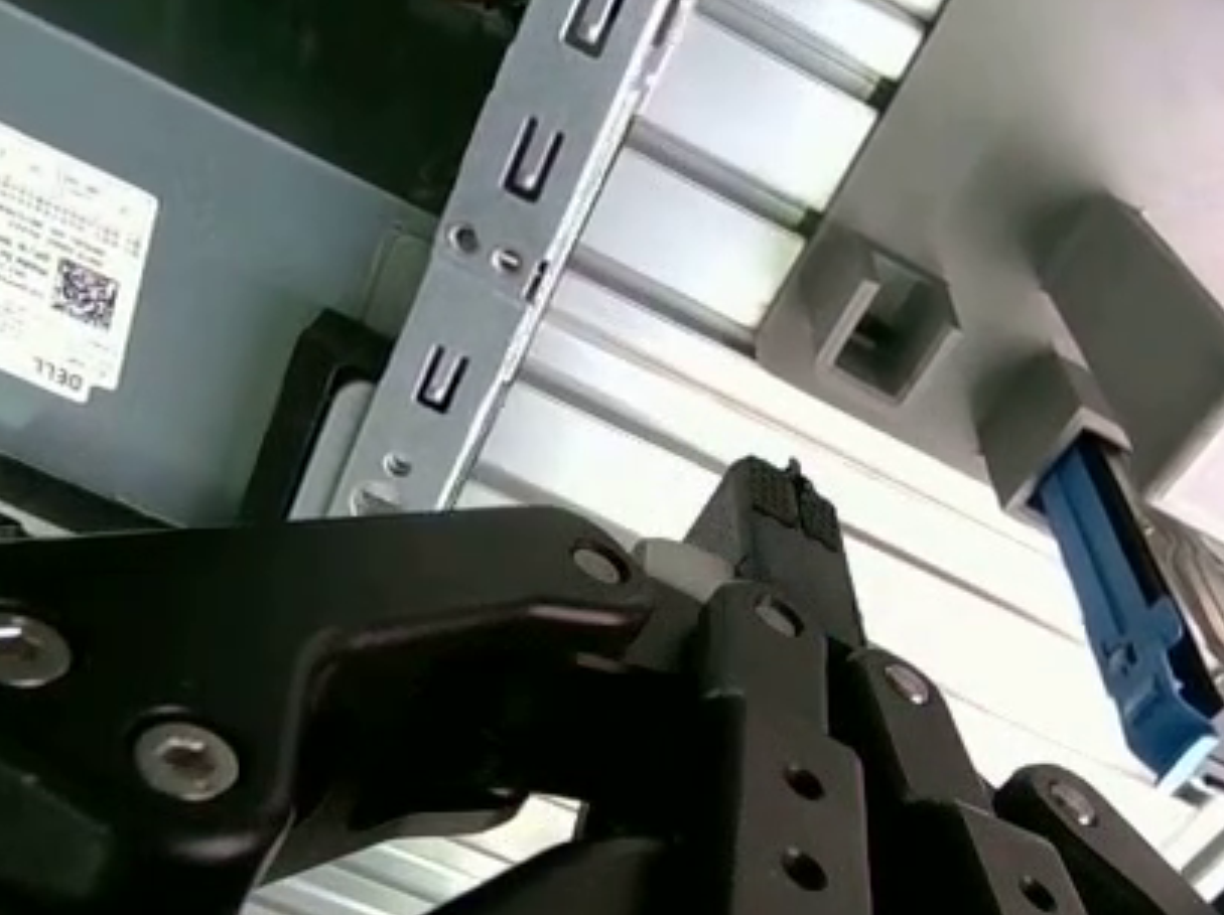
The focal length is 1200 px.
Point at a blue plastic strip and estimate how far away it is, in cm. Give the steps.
Position in the image: (1137, 632)
Edge pixels: (1090, 630), (1172, 599)
Apparent span = √((1172 - 1090)² + (630 - 599)²) = 88 px
True span ≈ 2.1 cm
Distance = focal length × true span / apparent span = 1200 × 2.1 / 88 = 28.6 cm
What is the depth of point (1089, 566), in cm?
29.4
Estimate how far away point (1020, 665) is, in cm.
42.5
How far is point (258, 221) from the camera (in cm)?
19.1
